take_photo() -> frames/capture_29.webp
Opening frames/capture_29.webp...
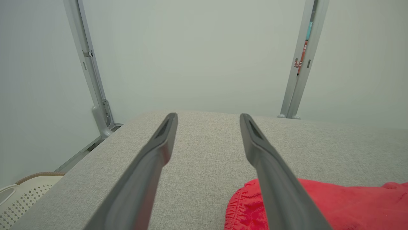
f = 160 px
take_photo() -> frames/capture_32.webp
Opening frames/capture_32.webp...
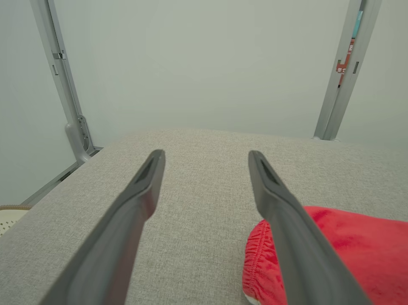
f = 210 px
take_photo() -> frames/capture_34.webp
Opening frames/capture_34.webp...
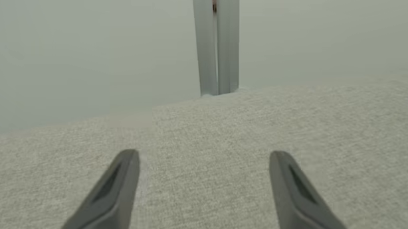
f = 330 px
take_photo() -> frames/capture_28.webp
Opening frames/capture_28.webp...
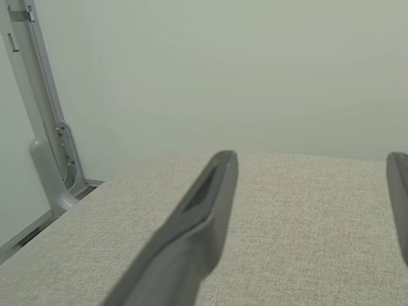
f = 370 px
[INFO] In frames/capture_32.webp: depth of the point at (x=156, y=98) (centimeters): 80
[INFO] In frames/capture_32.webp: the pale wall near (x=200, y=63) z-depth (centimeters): 70
